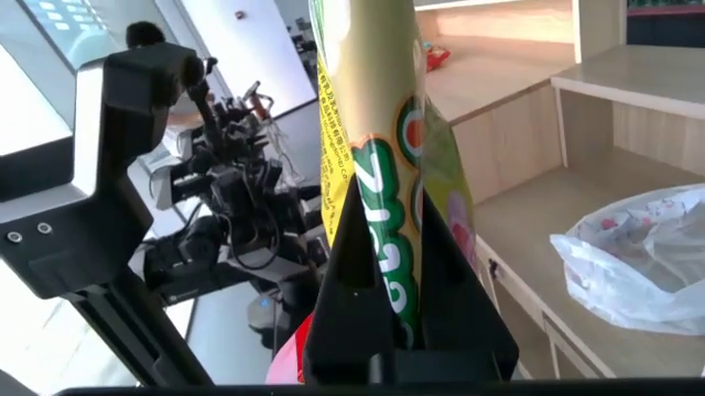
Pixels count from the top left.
The spot at pixel (x=205, y=272) has a depth from the camera of 24.9 in.
Looking through the camera, the spot at pixel (x=556, y=187) is about 36.1 in away.
The spot at pixel (x=681, y=292) lies at roughly 20.2 in from the camera.
From the spot at pixel (x=464, y=67) to the spot at pixel (x=205, y=272) it is 40.8 in.
